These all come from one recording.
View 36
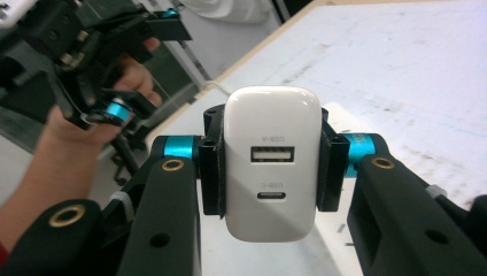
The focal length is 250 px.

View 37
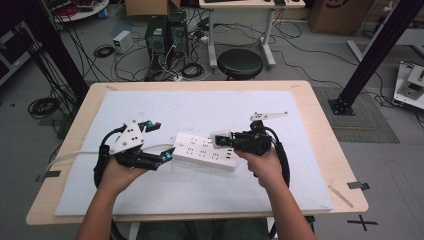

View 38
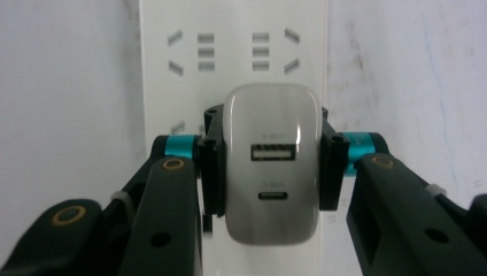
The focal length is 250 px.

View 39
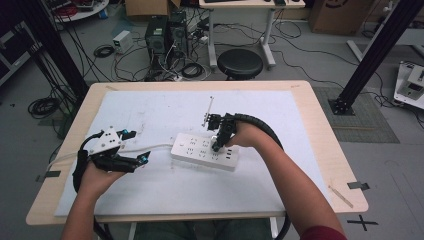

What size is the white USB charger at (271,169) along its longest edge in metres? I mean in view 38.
roughly 0.06 m
